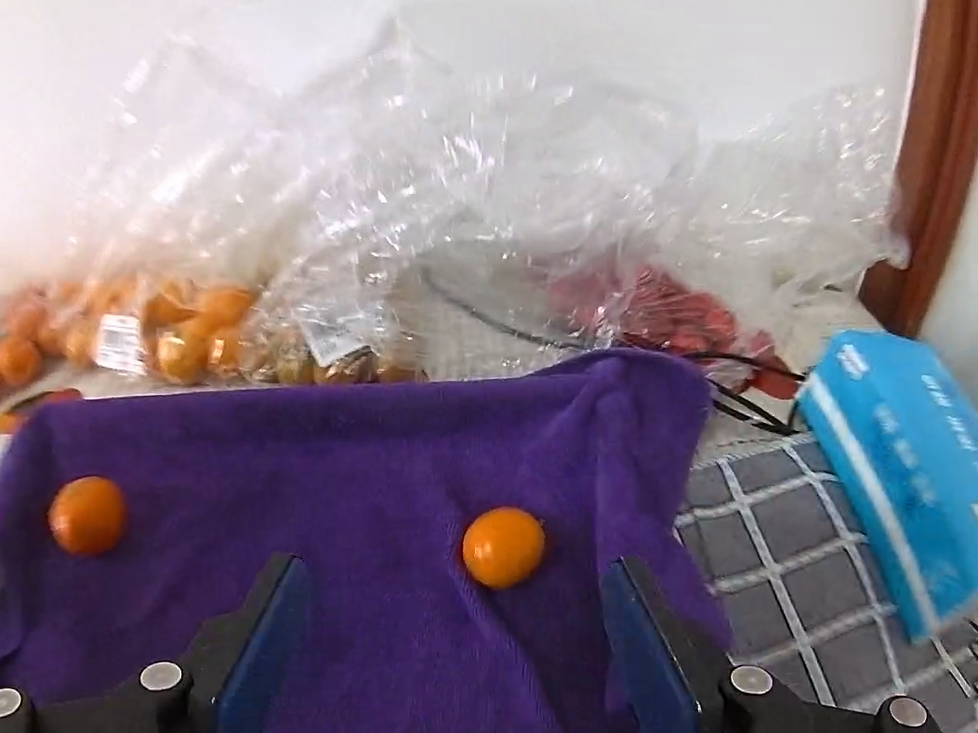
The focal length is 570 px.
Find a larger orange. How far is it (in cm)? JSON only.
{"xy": [87, 515], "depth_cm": 23.4}
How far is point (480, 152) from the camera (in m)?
0.239
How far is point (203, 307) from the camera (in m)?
0.340
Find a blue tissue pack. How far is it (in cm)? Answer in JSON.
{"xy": [920, 474], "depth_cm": 19.1}
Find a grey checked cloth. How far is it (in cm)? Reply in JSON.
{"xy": [863, 668], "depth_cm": 18.1}
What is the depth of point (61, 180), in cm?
34.7
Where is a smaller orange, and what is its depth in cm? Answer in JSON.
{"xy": [503, 547], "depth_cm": 22.3}
